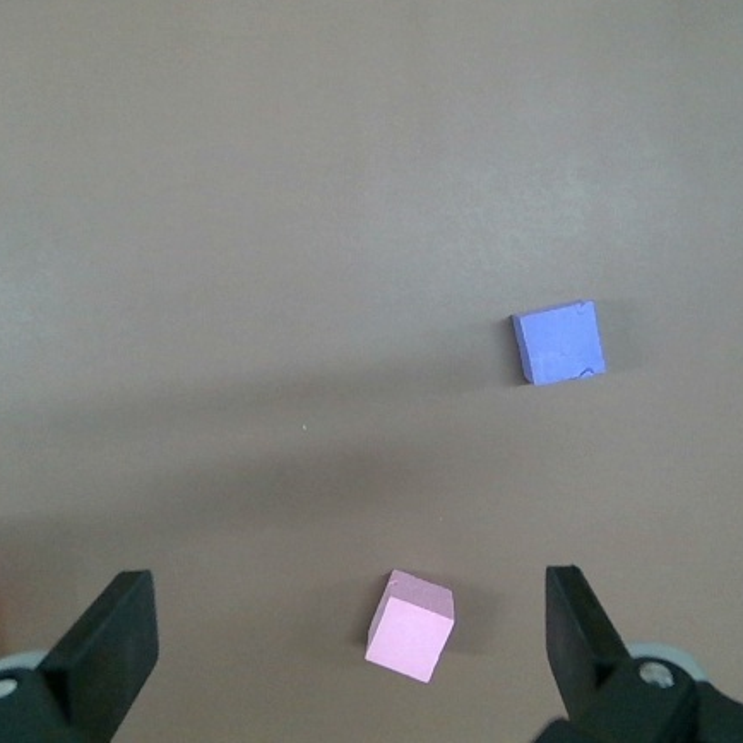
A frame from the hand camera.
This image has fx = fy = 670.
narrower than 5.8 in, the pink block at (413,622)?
yep

